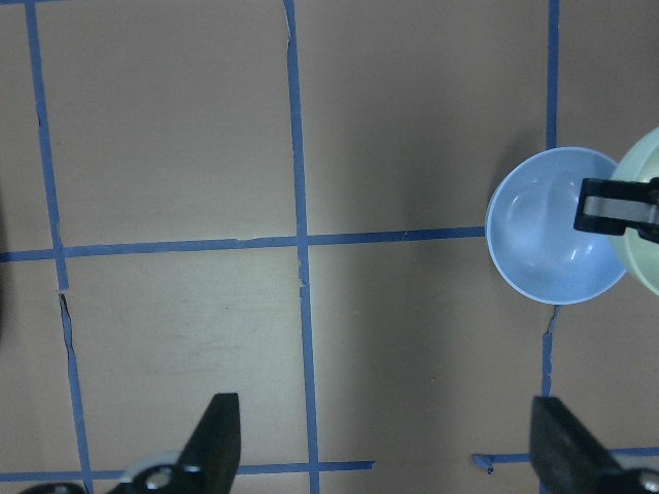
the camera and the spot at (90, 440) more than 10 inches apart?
yes

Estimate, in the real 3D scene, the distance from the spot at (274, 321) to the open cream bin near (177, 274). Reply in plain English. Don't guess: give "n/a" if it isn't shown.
n/a

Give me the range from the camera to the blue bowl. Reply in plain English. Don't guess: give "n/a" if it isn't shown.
The blue bowl has a depth from the camera of 17.9 inches.

